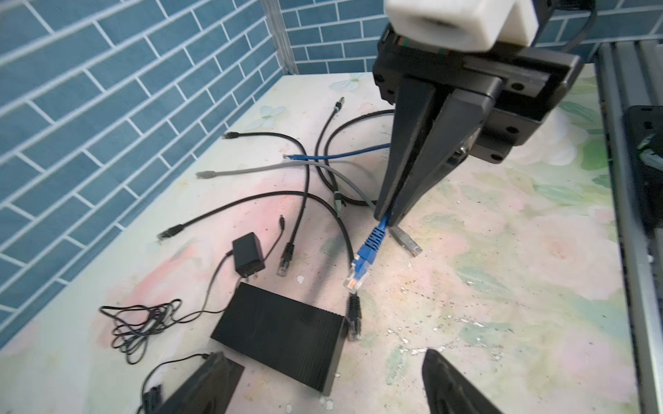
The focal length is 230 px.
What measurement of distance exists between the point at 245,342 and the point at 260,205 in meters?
0.22

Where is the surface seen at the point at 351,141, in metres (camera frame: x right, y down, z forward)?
(0.057, -0.156, 0.456)

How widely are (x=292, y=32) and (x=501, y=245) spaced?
772 mm

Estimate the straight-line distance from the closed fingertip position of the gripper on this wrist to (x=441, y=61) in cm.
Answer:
15.4

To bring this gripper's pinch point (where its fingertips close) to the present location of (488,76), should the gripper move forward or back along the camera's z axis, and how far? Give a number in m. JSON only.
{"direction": "forward", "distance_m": 0.024}

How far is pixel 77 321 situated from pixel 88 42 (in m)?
0.43

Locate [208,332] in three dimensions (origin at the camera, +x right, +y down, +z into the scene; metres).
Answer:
(-0.146, 0.126, 0.297)

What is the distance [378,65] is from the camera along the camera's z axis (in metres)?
0.14

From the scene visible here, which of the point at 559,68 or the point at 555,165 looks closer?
the point at 559,68

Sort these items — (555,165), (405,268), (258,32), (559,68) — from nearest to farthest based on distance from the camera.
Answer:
(559,68) < (405,268) < (555,165) < (258,32)

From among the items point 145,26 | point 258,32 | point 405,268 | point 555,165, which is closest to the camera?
point 405,268

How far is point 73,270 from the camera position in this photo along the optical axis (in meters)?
0.44

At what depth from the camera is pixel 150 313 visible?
0.33 m

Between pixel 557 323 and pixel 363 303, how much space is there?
0.18 meters

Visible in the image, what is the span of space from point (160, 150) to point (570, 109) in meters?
0.77

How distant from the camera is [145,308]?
1.112 feet

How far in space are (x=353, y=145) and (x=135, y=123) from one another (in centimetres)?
44.0

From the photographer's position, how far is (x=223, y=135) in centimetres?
59.3

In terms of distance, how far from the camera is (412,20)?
0.08 meters

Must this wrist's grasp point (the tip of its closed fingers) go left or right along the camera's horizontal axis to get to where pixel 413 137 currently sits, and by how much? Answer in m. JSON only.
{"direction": "right", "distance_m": 0.055}

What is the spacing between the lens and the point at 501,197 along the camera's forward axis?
1.001 feet

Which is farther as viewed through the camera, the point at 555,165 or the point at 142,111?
the point at 142,111

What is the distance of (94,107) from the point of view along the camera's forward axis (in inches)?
16.25

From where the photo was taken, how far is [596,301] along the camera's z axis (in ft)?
0.72

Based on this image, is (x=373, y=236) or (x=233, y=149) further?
(x=233, y=149)

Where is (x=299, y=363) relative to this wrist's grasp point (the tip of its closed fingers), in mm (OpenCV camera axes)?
(-21, 72, 131)

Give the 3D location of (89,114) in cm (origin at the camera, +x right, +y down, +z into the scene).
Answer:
(-41.2, -18.7, 41.0)
